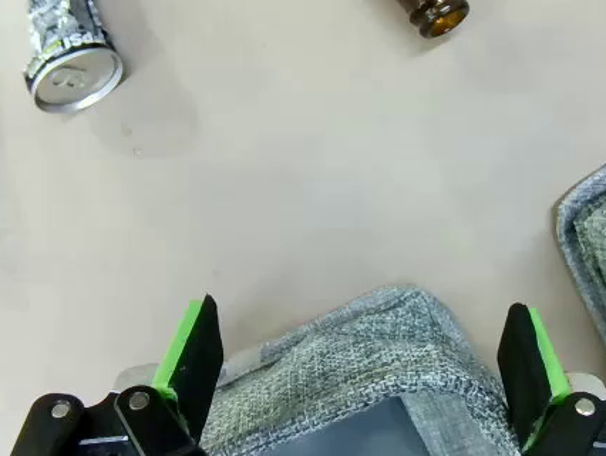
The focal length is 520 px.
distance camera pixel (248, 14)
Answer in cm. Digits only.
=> 25.0
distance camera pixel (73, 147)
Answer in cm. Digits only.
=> 26.8
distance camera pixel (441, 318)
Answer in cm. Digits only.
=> 22.1
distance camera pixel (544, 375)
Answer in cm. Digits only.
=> 10.4
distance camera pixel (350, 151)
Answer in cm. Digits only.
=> 23.9
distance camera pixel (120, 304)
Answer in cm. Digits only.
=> 26.0
